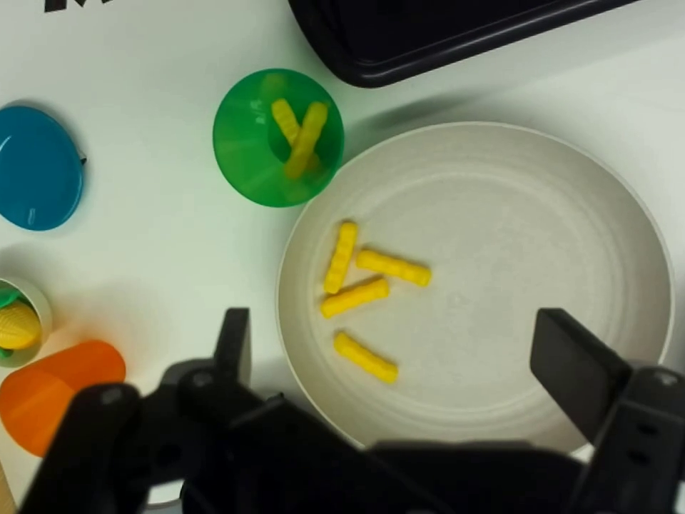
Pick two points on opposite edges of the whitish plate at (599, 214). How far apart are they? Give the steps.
True size ≈ 25.6 cm
Opposite edges: (276, 278), (672, 292)
Size in pixels = √((672 - 276)² + (292 - 278)²) = 396 px
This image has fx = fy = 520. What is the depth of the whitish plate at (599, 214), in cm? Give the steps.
Depth = focal length · true size / size in pixels = 520 · 25.6 / 396 = 33.6 cm
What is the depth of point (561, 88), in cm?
33.1
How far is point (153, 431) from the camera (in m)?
0.111
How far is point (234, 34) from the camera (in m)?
0.365
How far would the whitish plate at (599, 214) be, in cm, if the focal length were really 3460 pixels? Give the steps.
Depth = focal length · true size / size in pixels = 3460 · 25.6 / 396 = 223.7 cm
